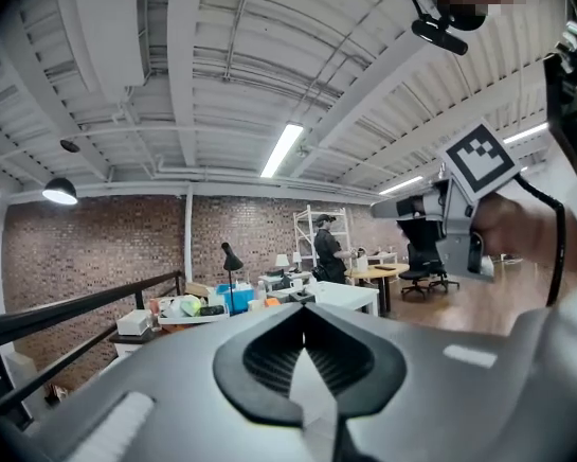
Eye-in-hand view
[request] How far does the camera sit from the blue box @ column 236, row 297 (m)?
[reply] 1.12 m
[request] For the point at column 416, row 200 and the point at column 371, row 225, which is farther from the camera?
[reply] the point at column 371, row 225
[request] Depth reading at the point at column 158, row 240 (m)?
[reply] 2.46 m
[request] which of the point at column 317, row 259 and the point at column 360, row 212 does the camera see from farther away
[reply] the point at column 360, row 212
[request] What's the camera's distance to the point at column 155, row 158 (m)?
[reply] 2.19 m
